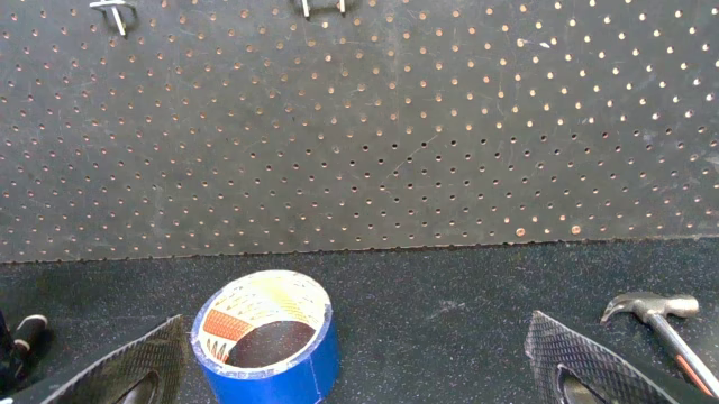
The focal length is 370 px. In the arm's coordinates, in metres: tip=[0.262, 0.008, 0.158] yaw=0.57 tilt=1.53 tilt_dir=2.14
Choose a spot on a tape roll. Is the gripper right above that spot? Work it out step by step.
Tape roll: at (263, 337)
Where the gripper would land: below the picture
Error right in the picture ≈ -0.091 m
Error up in the picture ≈ 0.132 m
Picture right, in the arm's axes = (cos(yaw), sin(yaw)) = (cos(0.57), sin(0.57)) = (0.842, 0.540)
Picture up, in the arm's axes = (-sin(yaw), cos(yaw)) = (-0.540, 0.842)
Move = error right · picture right + error up · picture up = -0.091 · (0.842, 0.540) + 0.132 · (-0.540, 0.842) = (-0.148, 0.062) m
Target = tip + move = (0.262, 0.008) + (-0.148, 0.062) = (0.114, 0.070) m
Distance to move = √((-0.148)² + 0.062²) = 0.160 m
Lined up (within 0.02 m)? 0.160 ≥ 0.02, so no
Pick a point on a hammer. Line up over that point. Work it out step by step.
Hammer: at (649, 306)
Where the gripper would land: below the picture
Error right in the picture ≈ 0.204 m
Error up in the picture ≈ 0.127 m
Picture right, in the arm's axes = (cos(yaw), sin(yaw)) = (cos(0.57), sin(0.57)) = (0.842, 0.540)
Picture up, in the arm's axes = (-sin(yaw), cos(yaw)) = (-0.540, 0.842)
Move = error right · picture right + error up · picture up = 0.204 · (0.842, 0.540) + 0.127 · (-0.540, 0.842) = (0.103, 0.217) m
Target = tip + move = (0.262, 0.008) + (0.103, 0.217) = (0.365, 0.225) m
Distance to move = √(0.103² + 0.217²) = 0.240 m
Lined up before moving (within 0.02 m)? 0.240 ≥ 0.02, so no
